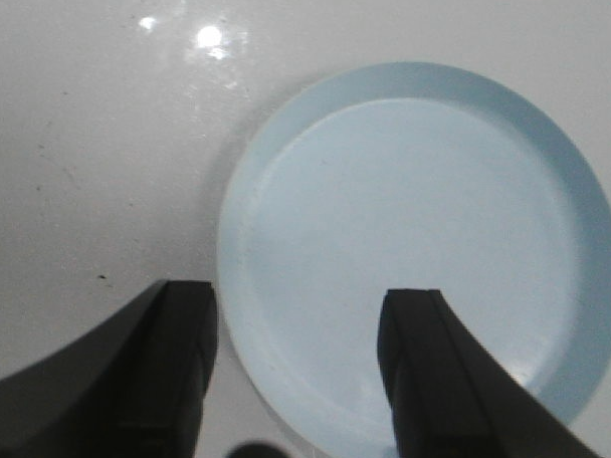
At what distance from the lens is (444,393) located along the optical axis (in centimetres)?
8.1

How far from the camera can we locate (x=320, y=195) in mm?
244

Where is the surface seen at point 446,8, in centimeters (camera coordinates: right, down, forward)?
(7.6, -11.8, 26.2)

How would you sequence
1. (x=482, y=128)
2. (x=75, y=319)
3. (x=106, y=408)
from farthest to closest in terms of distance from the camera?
(x=482, y=128) > (x=75, y=319) > (x=106, y=408)

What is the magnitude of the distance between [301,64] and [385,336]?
0.182 meters

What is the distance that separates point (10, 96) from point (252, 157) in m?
0.124

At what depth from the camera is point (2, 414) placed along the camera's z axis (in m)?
0.066

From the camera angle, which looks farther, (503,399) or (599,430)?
(599,430)

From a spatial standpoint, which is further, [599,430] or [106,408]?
[599,430]

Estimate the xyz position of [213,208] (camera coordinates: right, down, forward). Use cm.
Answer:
(-4.5, -1.0, 24.1)

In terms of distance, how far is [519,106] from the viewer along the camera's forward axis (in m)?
0.245

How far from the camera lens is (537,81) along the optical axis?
259mm

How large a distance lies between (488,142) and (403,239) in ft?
0.224

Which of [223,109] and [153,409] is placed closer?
[153,409]

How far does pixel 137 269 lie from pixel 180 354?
6.11 inches

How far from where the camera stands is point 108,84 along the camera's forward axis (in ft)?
0.810

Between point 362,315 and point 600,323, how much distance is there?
0.115 m

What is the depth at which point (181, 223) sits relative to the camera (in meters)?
0.239

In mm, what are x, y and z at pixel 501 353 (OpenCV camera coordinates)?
(93, 59, 239)

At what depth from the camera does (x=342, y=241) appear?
0.794 ft

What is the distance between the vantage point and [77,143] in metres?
0.242

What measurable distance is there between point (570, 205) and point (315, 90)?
0.462ft

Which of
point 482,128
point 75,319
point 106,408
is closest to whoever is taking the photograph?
point 106,408
